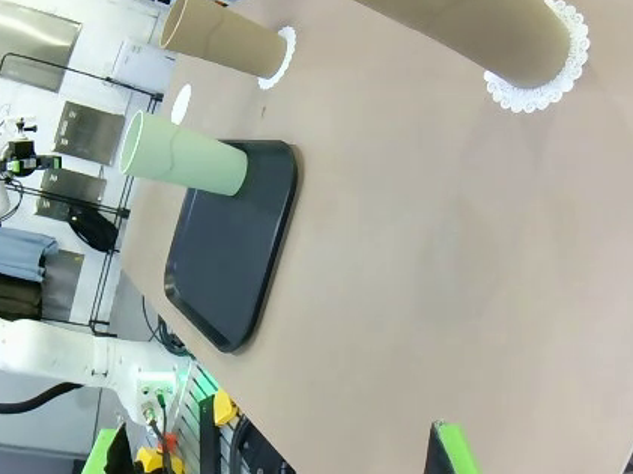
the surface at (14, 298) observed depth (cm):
381.2
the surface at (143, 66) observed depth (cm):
413.3
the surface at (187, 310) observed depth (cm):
77.2
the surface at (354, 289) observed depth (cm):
49.0
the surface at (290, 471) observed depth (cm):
69.2
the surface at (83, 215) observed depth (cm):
408.6
